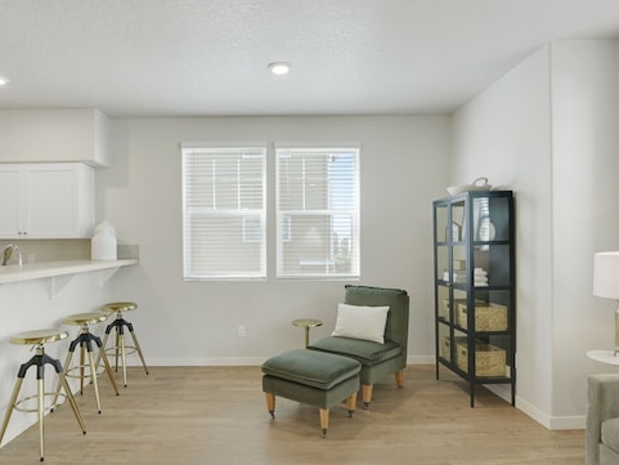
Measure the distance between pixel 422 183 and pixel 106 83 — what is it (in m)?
3.28

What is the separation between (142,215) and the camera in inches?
171

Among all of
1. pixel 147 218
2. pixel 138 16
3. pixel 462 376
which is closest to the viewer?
pixel 138 16

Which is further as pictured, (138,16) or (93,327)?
(93,327)

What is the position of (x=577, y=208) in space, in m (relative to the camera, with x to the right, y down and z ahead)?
(1.86, -0.17, 3.09)

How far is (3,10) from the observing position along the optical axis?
2.24 metres

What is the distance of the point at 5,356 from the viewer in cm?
265

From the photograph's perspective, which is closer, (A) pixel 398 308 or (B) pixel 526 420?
(B) pixel 526 420

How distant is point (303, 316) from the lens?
447 centimetres

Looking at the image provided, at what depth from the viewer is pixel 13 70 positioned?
9.90 feet

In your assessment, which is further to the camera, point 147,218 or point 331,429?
point 147,218

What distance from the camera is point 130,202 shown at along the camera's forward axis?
14.3ft

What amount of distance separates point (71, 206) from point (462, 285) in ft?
12.4

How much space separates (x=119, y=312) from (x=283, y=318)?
169cm

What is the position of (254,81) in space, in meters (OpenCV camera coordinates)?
(-0.47, -1.27, 3.48)

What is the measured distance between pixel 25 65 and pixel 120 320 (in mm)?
2300

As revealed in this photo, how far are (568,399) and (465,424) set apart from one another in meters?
0.72

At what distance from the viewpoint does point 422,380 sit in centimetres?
405

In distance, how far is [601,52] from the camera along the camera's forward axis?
313 cm

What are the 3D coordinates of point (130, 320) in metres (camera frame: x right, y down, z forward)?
(-1.95, 0.95, 4.31)

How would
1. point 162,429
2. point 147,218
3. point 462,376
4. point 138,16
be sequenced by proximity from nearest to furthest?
point 138,16, point 162,429, point 462,376, point 147,218

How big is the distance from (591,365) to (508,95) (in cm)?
215

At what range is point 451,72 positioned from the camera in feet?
11.5
